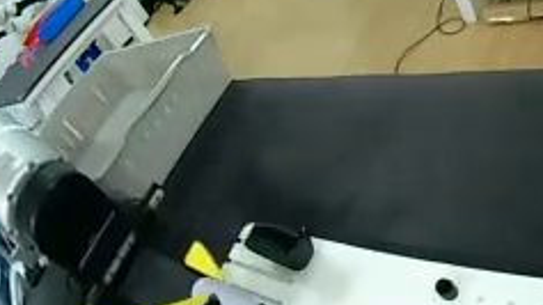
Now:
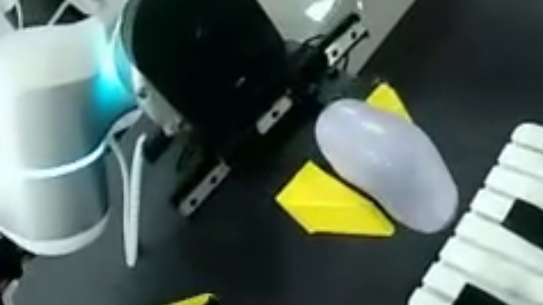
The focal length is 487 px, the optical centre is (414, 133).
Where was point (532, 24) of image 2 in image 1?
[278, 130]
